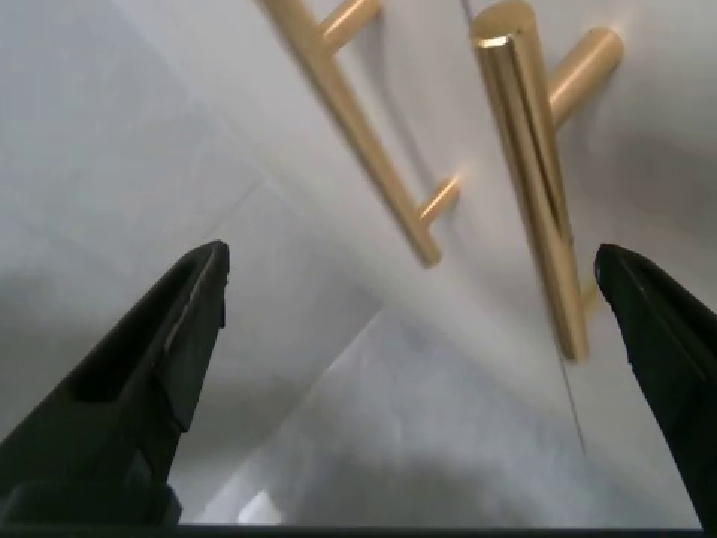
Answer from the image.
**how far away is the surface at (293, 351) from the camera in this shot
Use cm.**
approximately 81 centimetres

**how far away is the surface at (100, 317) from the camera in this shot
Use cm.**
approximately 59 centimetres

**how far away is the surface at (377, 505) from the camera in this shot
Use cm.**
approximately 75 centimetres

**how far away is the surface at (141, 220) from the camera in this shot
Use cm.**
approximately 55 centimetres

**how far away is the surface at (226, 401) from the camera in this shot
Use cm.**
approximately 78 centimetres

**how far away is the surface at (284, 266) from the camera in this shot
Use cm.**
approximately 72 centimetres

